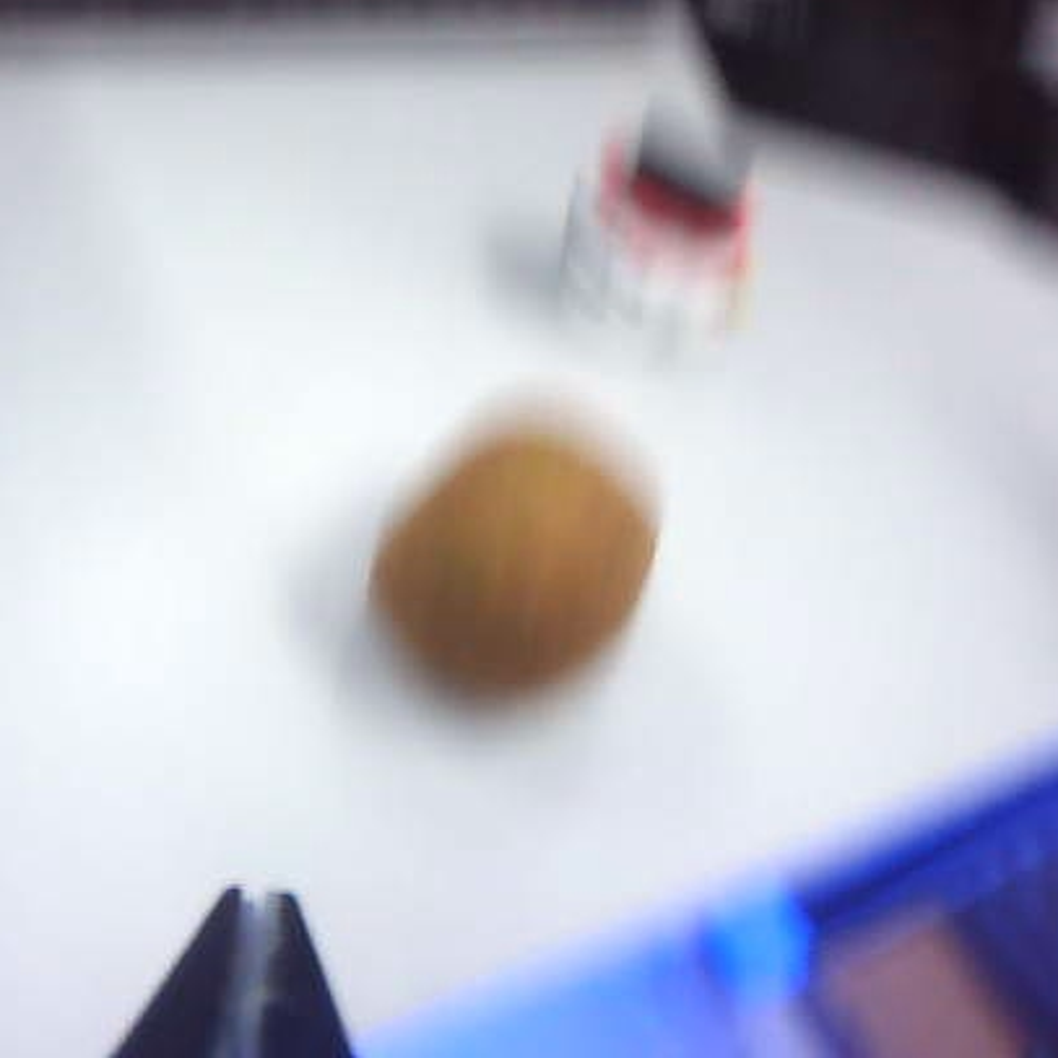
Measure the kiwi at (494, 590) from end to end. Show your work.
Real span: about 5.4 cm
Endpoints: (421, 663), (611, 474)
Span in the image = sqrt((611 - 421)^2 + (663 - 474)^2) = 268 px
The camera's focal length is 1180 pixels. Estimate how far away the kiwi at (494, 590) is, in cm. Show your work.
Depth = focal length * real span / span in the image = 1180 * 5.4 / 268 = 23.8 cm
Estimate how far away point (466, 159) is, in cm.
40.0
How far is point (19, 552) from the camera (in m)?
0.240
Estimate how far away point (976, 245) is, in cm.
48.1
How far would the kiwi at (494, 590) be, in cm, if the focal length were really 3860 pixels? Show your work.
Depth = focal length * real span / span in the image = 3860 * 5.4 / 268 = 77.8 cm
